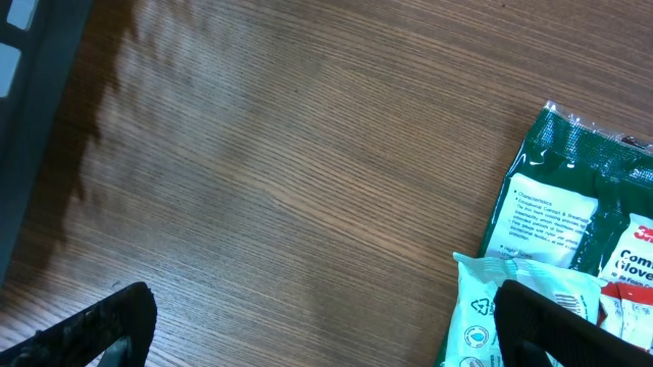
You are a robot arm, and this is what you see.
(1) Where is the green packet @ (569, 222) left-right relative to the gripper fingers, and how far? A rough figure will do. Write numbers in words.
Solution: right by one hundred forty-eight millimetres
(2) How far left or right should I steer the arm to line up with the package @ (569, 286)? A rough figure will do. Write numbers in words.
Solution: right by one hundred thirty-nine millimetres
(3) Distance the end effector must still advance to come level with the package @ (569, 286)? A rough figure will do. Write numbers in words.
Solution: seventy-two millimetres
